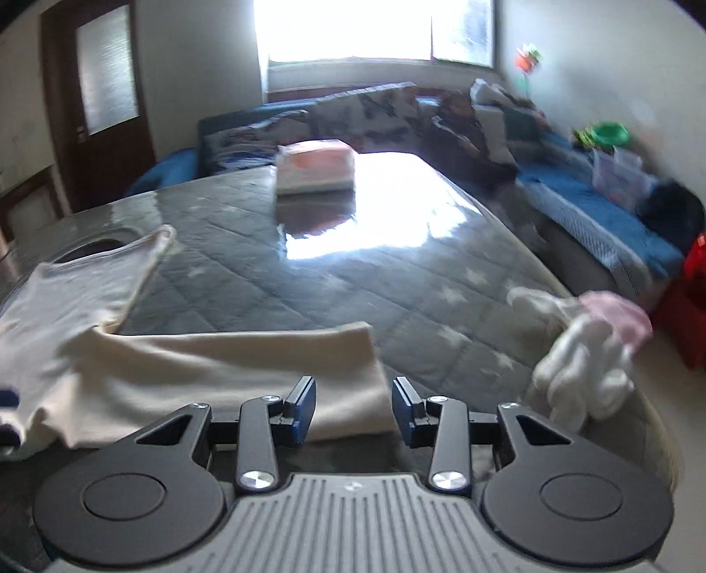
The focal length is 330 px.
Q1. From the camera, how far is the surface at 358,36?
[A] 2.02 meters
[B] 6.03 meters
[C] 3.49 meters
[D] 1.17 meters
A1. [A]

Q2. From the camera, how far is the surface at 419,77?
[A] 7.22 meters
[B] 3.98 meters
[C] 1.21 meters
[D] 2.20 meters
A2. [D]

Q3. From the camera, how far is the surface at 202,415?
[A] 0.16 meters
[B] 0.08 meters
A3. [B]

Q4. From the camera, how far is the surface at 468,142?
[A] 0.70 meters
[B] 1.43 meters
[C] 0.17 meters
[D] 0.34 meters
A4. [B]

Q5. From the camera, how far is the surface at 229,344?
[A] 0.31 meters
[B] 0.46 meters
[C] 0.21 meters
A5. [C]

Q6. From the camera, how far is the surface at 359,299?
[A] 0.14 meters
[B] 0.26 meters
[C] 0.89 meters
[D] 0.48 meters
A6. [B]

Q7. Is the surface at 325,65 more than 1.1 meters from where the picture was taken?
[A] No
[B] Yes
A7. [B]

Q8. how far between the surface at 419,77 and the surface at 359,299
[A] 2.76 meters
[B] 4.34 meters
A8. [A]

